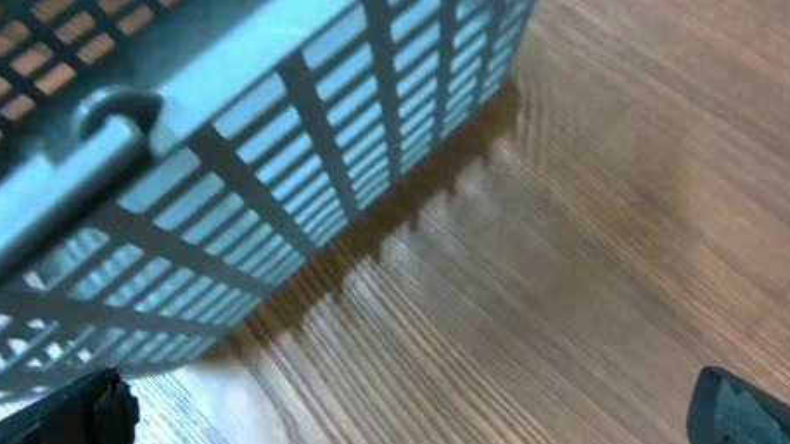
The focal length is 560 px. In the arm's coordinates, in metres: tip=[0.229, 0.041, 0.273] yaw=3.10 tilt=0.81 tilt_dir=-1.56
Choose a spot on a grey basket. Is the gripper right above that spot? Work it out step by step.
Grey basket: at (165, 133)
Going straight down, the gripper lands at: (429, 406)
Offset right in the picture ≈ -0.060 m
Offset up in the picture ≈ 0.060 m
Picture right, in the arm's axes = (cos(yaw), sin(yaw)) = (cos(3.10), sin(3.10)) = (-0.999, 0.042)
Picture up, in the arm's axes = (-sin(yaw), cos(yaw)) = (-0.042, -0.999)
Move = offset right × picture right + offset up × picture up = -0.060 × (-0.999, 0.042) + 0.060 × (-0.042, -0.999) = (0.057, -0.062) m
Goal = tip + move = (0.229, 0.041) + (0.057, -0.062) = (0.286, -0.021) m
Distance to move = √(0.057² + (-0.062)²) = 0.084 m
Lined up (within 0.02 m)? 0.084 ≥ 0.02, so no
